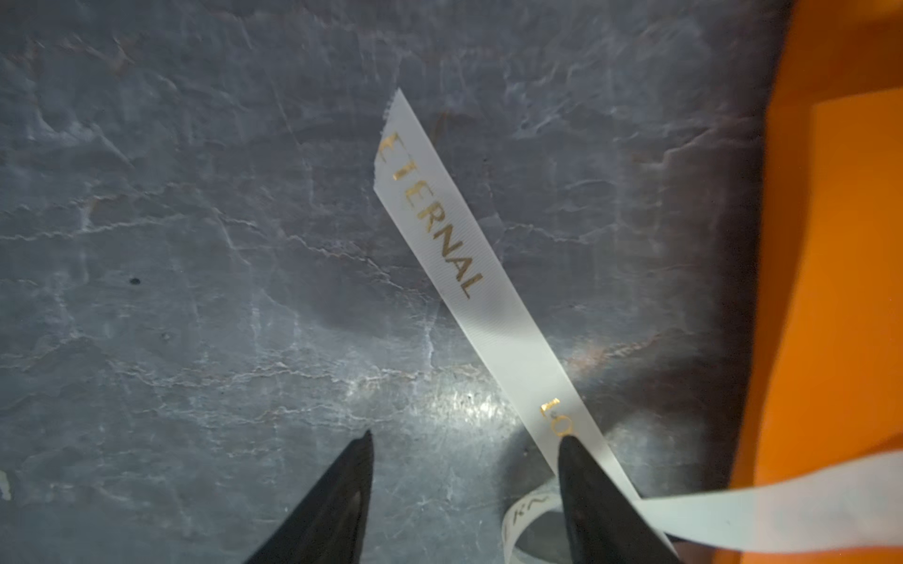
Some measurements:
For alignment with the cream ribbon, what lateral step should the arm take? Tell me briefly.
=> 0.116 m right, more or less.
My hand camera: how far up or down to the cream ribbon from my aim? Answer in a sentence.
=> Nudge it 0.018 m down.
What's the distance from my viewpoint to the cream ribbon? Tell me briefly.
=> 0.097 m.
